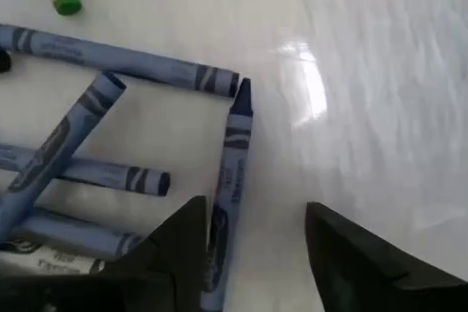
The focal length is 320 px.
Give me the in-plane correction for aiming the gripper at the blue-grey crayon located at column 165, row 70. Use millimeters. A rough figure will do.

31 left and 46 up

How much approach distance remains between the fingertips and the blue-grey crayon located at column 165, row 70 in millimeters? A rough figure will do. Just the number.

10

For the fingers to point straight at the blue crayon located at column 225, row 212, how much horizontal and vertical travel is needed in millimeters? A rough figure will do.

12 left and 5 up

